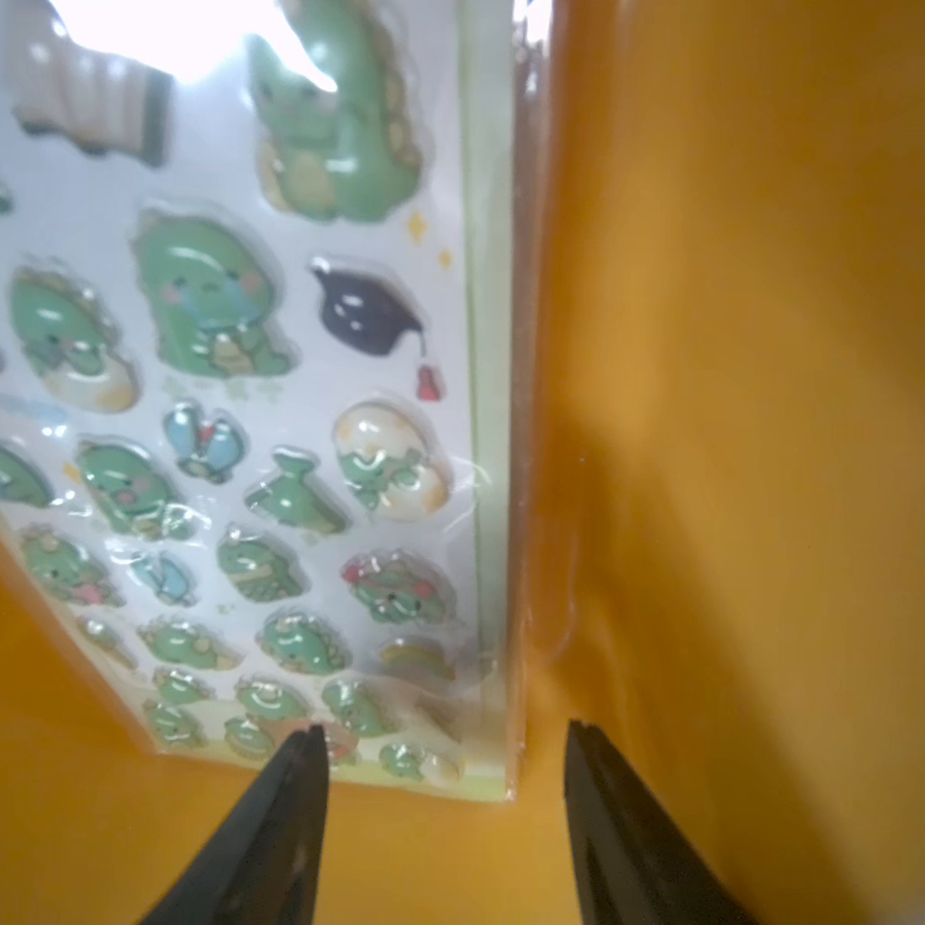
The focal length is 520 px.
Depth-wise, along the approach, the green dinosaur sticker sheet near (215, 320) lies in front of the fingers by 0.4 in.
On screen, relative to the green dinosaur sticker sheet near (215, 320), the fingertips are lower.
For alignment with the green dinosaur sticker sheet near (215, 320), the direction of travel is left.
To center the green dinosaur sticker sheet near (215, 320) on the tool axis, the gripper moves 1.3 in to the left and 2.8 in up.
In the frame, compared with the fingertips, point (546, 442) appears higher.
